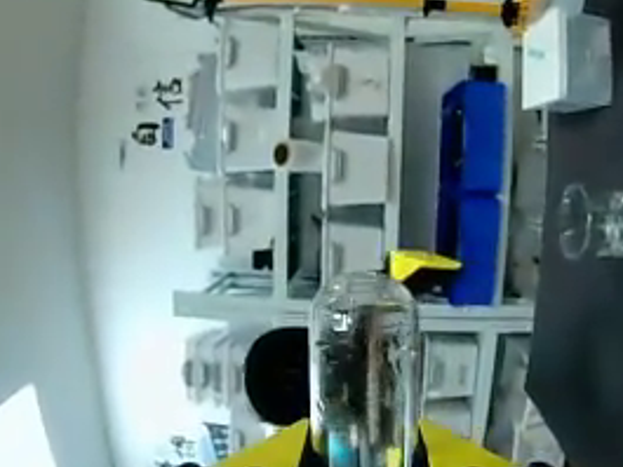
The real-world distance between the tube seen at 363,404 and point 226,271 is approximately 2.40 meters.
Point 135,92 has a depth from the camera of 2.44 meters.
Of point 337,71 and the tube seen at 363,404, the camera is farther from point 337,71.
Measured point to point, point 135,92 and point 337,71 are 1.24 meters apart.
